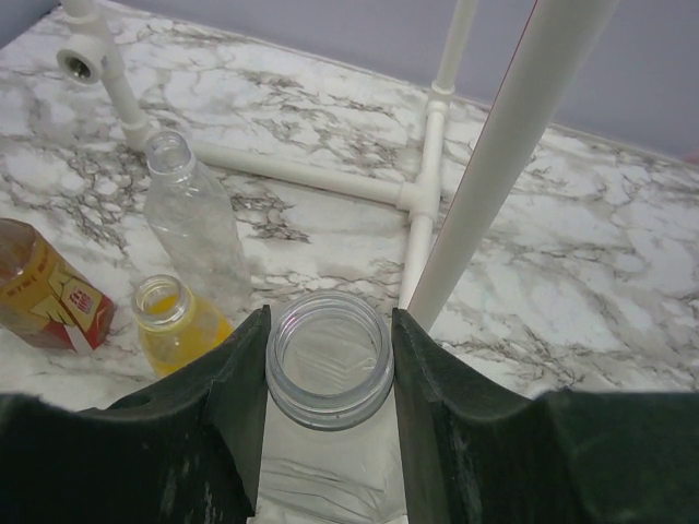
(1) What's the range from the camera to the surface at (324, 157)?
[A] 39.5 cm
[B] 119.3 cm
[C] 57.1 cm
[D] 82.5 cm
Solution: C
(2) whether the surface at (332, 407) is farther from the viewer than the surface at (371, 96)
[A] Yes
[B] No
Solution: B
(3) Relative to the camera, is the surface at (458, 424) nearer than the surface at (176, 110)?
[A] No
[B] Yes
Solution: B
(4) what is distance of the surface at (441, 75) to the camera
[A] 24.0 cm
[B] 57.6 cm
[C] 37.2 cm
[D] 89.1 cm
Solution: B
(5) The surface at (620, 378) closer than 100 cm to the lens?
[A] No
[B] Yes
Solution: B
(6) Now find how far the surface at (332, 407) is from the surface at (371, 96).
[A] 59.6 cm
[B] 106.4 cm
Solution: A
